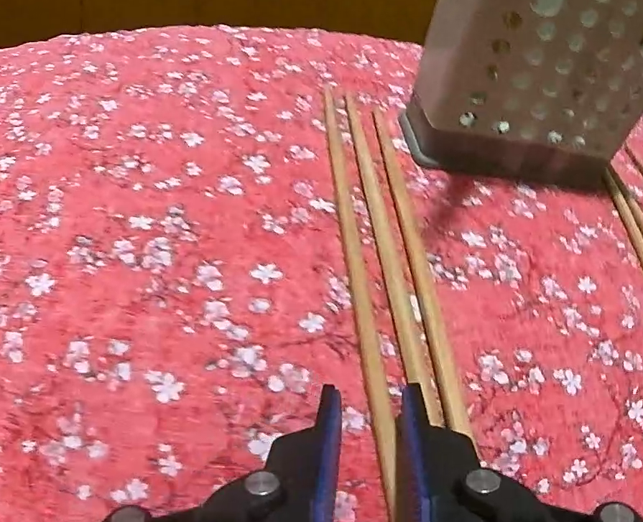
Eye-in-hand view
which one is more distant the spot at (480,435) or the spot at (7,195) The spot at (7,195)
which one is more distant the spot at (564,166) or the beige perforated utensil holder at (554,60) The spot at (564,166)
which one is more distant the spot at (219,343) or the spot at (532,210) The spot at (532,210)
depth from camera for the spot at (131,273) Roughly 15.7 centimeters
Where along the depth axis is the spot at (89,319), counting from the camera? Roughly 14.2 centimeters
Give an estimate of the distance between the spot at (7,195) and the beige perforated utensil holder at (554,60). Roughly 27.0 centimeters
